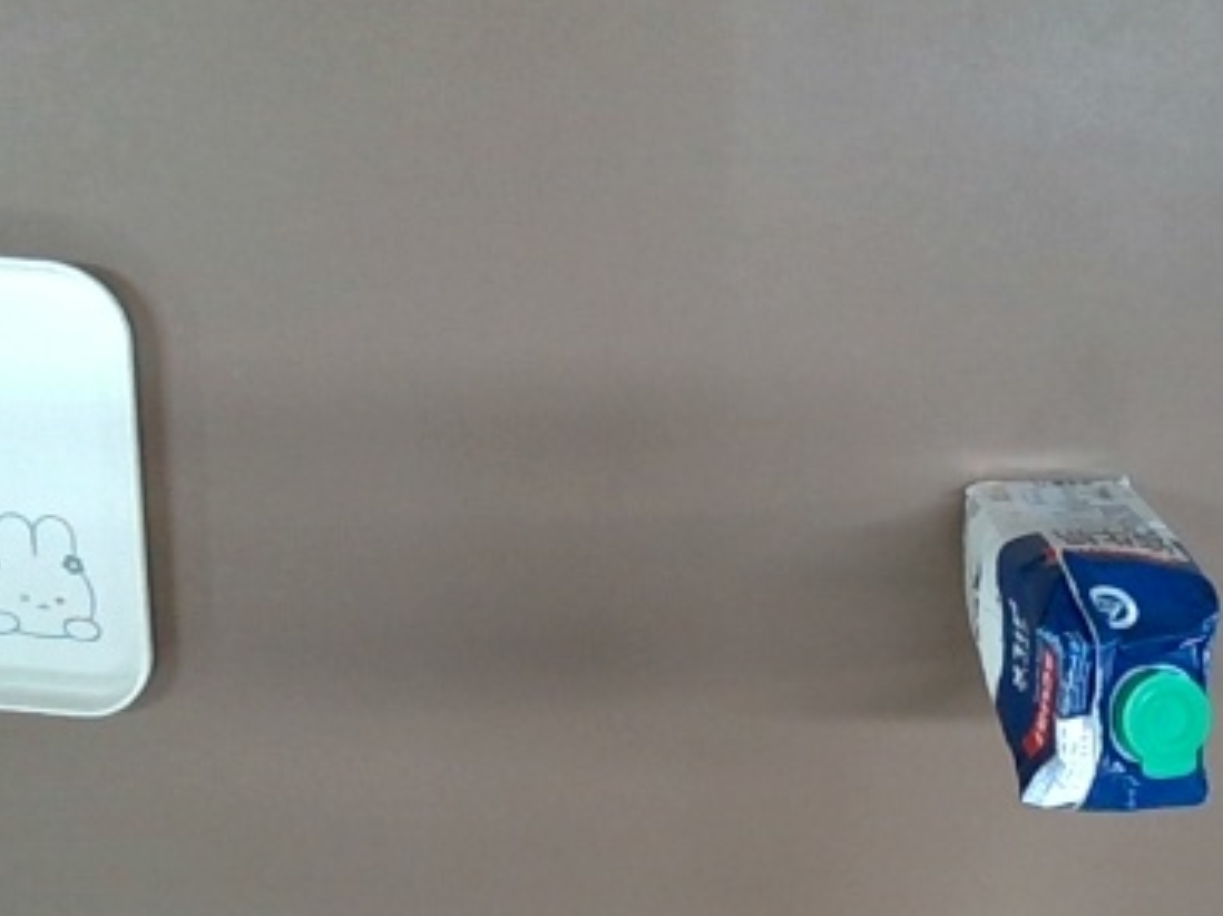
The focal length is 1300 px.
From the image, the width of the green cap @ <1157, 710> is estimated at 3.1 cm.
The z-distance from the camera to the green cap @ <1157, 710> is 41.7 cm.
